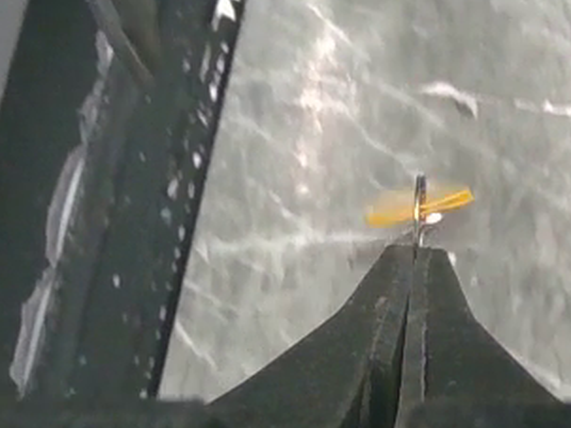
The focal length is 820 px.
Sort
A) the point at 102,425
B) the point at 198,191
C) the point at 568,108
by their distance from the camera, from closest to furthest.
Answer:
1. the point at 102,425
2. the point at 568,108
3. the point at 198,191

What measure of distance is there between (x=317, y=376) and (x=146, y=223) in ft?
1.208

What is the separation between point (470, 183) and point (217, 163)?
5.26 inches

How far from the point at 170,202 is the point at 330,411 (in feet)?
1.233

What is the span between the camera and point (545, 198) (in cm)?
39.9

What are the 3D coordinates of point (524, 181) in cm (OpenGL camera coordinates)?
(12.2, 1.6, -40.2)

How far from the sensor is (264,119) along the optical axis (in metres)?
0.442

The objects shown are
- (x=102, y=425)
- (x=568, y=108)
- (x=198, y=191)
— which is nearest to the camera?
(x=102, y=425)

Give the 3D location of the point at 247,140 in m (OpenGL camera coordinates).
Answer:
(-0.018, 0.039, -0.443)

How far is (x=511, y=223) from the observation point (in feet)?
1.318

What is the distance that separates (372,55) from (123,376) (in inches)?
8.17

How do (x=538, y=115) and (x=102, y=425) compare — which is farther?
(x=538, y=115)

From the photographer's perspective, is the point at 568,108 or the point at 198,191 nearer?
the point at 568,108

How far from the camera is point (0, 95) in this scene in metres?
0.476

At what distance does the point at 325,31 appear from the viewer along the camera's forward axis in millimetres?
441

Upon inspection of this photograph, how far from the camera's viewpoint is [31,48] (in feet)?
1.560

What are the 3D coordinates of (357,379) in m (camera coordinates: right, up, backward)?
(0.008, -0.017, -0.086)

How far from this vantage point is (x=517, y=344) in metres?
0.393

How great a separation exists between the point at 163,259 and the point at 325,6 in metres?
0.158

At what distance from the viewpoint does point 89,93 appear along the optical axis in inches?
18.21

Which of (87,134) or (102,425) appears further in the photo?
(87,134)

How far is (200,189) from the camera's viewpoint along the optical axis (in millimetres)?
446

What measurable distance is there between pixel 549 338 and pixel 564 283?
0.028 metres
